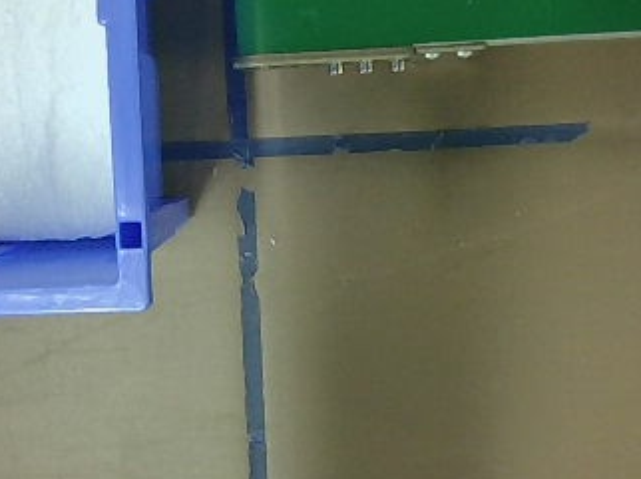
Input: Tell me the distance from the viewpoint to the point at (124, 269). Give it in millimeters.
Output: around 347 millimeters
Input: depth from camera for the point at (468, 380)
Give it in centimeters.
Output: around 50.1 centimeters
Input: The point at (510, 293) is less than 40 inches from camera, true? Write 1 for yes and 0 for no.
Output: 1
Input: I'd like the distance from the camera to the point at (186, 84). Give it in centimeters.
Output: around 47.9 centimeters
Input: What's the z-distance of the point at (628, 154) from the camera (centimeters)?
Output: around 49.1 centimeters
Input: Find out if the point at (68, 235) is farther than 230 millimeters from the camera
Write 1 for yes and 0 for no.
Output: 1
